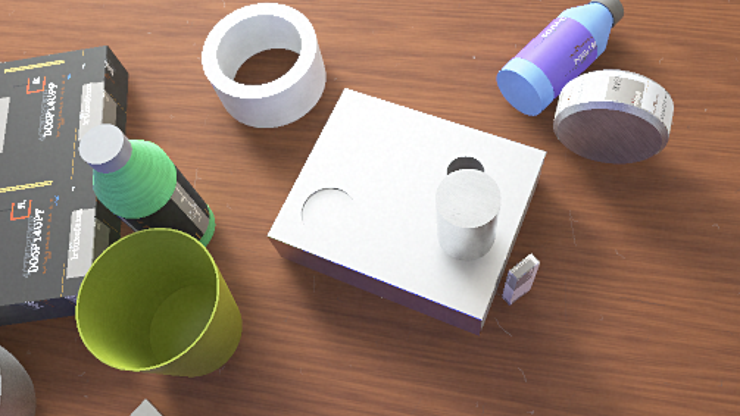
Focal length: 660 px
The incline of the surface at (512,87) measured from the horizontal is 90°.
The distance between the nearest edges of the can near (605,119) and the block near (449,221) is 26 millimetres.
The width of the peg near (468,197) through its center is 42 millimetres.
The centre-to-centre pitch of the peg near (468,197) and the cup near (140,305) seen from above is 221 millimetres.
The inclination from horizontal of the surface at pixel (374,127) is 0°.
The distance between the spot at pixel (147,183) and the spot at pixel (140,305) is 108 millimetres.
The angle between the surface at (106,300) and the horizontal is 83°.
